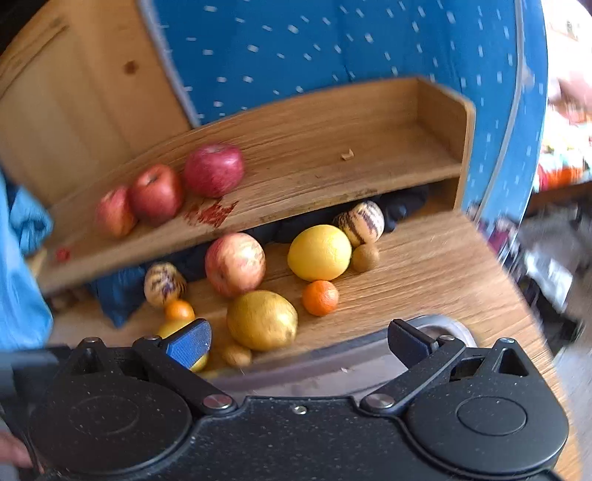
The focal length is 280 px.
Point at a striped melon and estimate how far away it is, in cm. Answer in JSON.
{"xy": [362, 224], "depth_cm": 27.1}
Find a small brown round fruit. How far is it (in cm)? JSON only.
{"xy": [366, 258], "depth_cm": 27.0}
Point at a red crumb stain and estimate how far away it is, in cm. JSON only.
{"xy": [214, 214], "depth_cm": 29.2}
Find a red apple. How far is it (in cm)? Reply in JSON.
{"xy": [214, 169], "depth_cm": 27.0}
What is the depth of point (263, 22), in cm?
21.0
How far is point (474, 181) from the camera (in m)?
0.382
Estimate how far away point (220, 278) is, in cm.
26.8
